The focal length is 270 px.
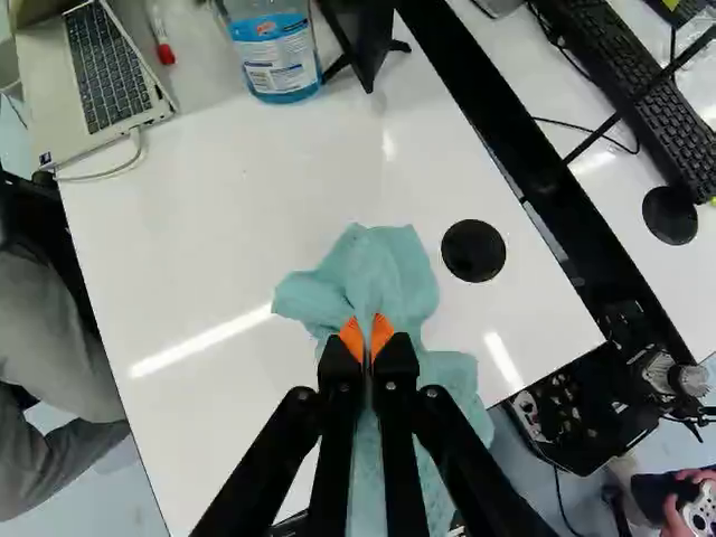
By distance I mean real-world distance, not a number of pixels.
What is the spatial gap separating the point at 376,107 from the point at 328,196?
6.36 inches

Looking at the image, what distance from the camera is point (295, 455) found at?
0.365 ft

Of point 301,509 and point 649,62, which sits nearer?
point 301,509

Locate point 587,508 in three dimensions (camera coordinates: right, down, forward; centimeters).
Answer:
(85.9, 90.3, 100.6)

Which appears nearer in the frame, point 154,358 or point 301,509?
point 301,509

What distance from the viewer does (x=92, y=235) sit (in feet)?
1.20

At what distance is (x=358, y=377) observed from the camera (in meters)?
0.12

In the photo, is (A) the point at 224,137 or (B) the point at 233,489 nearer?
(B) the point at 233,489

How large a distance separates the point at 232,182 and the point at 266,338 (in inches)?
8.99

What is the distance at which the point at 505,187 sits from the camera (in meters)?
0.39

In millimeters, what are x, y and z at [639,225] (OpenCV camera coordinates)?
(387, -75, 374)

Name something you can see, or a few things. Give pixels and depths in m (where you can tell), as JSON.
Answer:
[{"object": "open laptop", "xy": [107, 68], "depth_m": 0.402}, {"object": "black disc", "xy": [474, 251], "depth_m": 0.368}, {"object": "blue spray bottle", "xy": [276, 49], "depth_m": 0.328}, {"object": "towel", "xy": [380, 270]}]

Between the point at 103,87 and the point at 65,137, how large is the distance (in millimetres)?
95

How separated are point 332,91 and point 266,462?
47.9 cm

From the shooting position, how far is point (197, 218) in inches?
14.77

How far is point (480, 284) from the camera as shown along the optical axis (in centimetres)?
36.2

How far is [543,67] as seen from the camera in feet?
1.37

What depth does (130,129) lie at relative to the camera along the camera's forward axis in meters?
0.39
